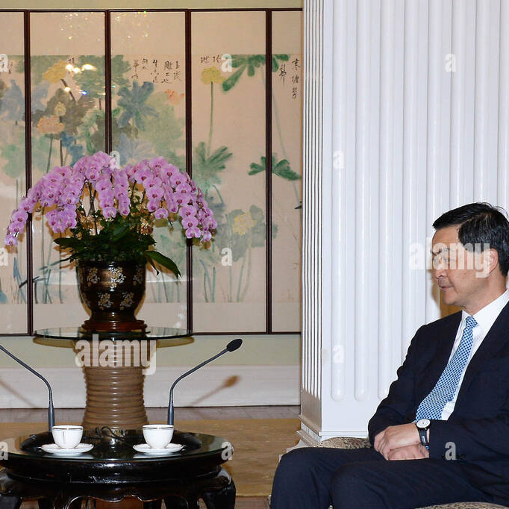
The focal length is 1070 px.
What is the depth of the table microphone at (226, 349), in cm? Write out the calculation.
Opposite edges: (240, 338), (167, 423)
True span across the line of sight ≈ 32.7 cm
Span in pixels = √((240 - 167)² + (423 - 338)²) = 112 px
Distance = focal length · true span / span in pixels = 1070 · 32.7 / 112 = 312.4 cm
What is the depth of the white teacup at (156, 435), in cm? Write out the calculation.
Opposite edges: (142, 432), (173, 432)
True span across the line of sight ≈ 8.9 cm
Span in pixels = 173 - 142 = 31 px
Distance = focal length · true span / span in pixels = 1070 · 8.9 / 31 = 307.2 cm
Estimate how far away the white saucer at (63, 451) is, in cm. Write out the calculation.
Opposite edges: (41, 448), (92, 447)
True span across the line of sight ≈ 14.9 cm
Span in pixels = √((92 - 41)² + (448 - 447)²) = 51 px
Distance = focal length · true span / span in pixels = 1070 · 14.9 / 51 = 312.6 cm
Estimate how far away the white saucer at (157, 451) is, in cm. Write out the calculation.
Opposite edges: (133, 449), (182, 448)
True span across the line of sight ≈ 14.0 cm
Span in pixels = √((182 - 133)² + (449 - 448)²) = 49 px
Distance = focal length · true span / span in pixels = 1070 · 14.0 / 49 = 305.7 cm
